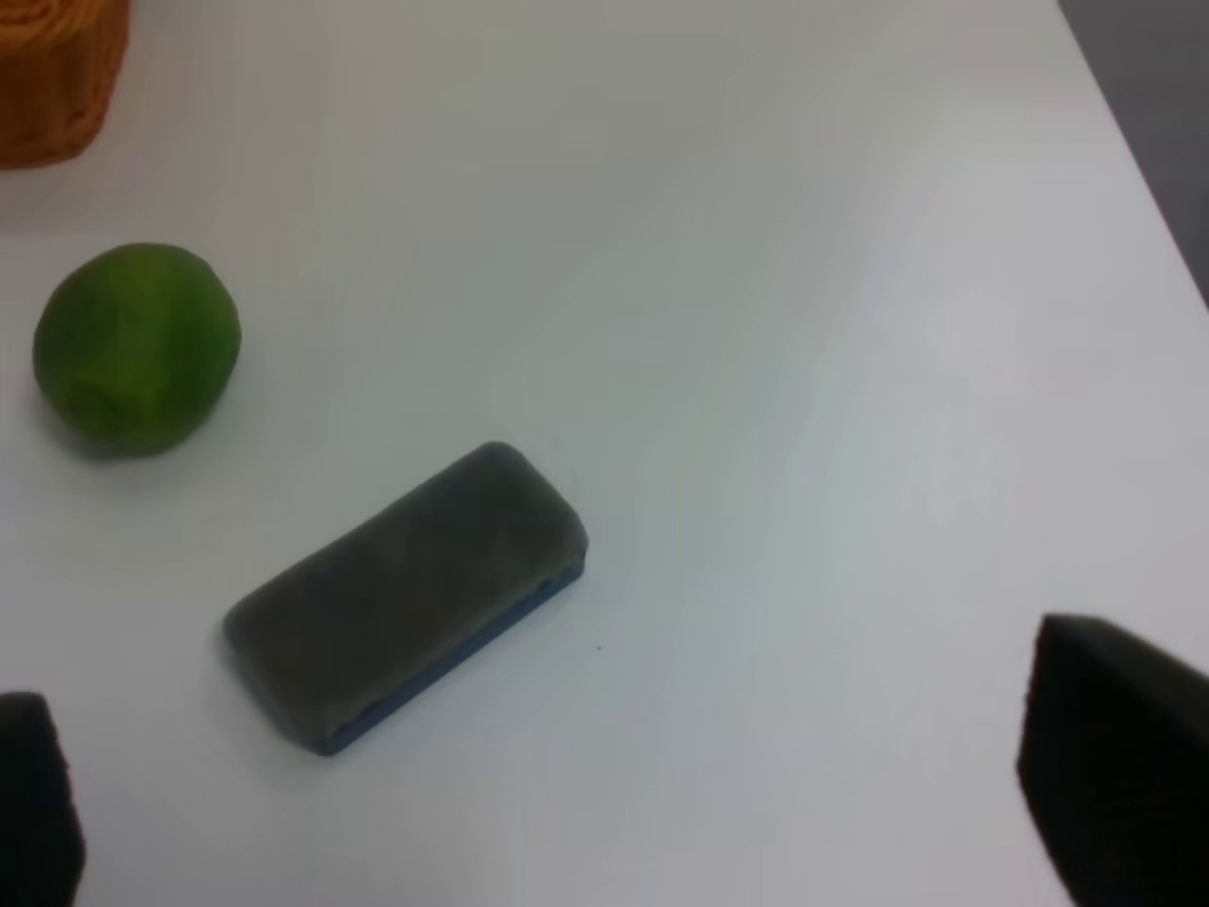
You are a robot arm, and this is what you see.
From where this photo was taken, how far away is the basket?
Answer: 41.8 centimetres.
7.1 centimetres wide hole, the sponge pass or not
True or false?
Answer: True.
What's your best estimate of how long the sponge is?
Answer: 10.4 centimetres.
